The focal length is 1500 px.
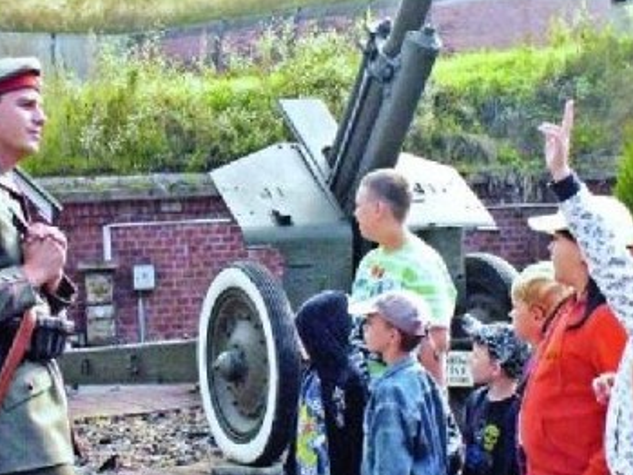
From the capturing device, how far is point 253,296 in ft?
26.0

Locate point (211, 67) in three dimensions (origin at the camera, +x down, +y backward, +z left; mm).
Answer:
(-2062, -18317, 1279)

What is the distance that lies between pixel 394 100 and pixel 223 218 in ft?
20.8

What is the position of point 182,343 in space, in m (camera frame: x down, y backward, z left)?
(0.72, -10.16, 0.91)

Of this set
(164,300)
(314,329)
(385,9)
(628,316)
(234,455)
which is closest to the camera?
(628,316)

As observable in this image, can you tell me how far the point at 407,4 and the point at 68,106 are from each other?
8.28m

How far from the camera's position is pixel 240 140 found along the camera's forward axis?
15.2 m

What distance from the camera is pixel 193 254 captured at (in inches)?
556

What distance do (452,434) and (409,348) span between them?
54 cm

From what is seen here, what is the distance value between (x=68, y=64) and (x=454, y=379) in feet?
65.8

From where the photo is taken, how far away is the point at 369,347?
493 cm

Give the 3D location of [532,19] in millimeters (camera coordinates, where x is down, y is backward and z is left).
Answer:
(-3495, -24040, -3453)

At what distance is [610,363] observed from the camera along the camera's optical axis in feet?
13.3

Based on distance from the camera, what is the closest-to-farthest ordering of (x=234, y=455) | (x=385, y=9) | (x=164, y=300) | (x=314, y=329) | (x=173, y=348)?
(x=314, y=329) < (x=234, y=455) < (x=173, y=348) < (x=164, y=300) < (x=385, y=9)

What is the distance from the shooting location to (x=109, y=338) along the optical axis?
14.0 metres

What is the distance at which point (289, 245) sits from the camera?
27.3 feet

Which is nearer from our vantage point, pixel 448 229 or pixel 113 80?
pixel 448 229

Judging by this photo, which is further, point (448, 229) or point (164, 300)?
point (164, 300)

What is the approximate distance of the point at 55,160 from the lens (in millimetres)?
14921

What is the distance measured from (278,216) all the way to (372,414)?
3.67 meters

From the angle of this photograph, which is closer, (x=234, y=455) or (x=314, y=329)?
(x=314, y=329)

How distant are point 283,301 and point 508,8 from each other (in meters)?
17.2

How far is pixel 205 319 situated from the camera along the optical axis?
331 inches
